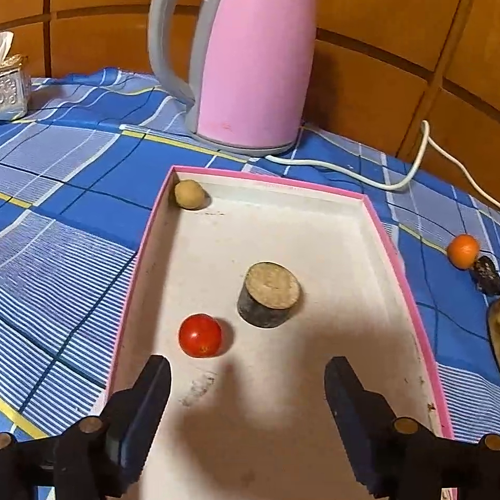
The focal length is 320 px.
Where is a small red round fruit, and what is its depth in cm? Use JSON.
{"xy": [200, 335], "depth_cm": 17.5}
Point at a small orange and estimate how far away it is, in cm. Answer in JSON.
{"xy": [463, 250], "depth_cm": 29.5}
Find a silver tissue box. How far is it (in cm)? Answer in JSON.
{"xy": [6, 84], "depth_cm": 33.2}
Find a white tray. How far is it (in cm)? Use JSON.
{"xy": [247, 496], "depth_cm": 13.9}
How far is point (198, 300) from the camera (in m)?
0.217
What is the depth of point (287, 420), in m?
0.172
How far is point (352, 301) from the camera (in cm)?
24.0
